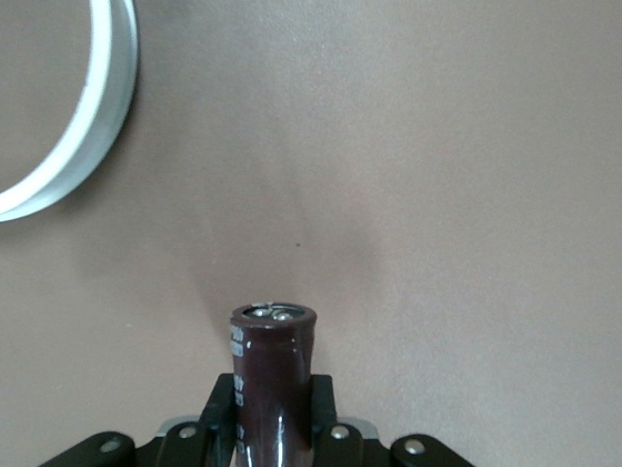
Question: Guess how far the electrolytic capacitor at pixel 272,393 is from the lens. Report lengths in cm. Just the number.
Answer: 13.5

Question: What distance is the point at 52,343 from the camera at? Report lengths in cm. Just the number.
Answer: 20.4

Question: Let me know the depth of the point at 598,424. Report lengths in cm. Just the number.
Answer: 19.4

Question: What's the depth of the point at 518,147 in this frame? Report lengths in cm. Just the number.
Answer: 18.9

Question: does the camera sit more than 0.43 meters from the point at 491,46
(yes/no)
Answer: No

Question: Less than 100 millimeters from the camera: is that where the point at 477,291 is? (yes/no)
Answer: No

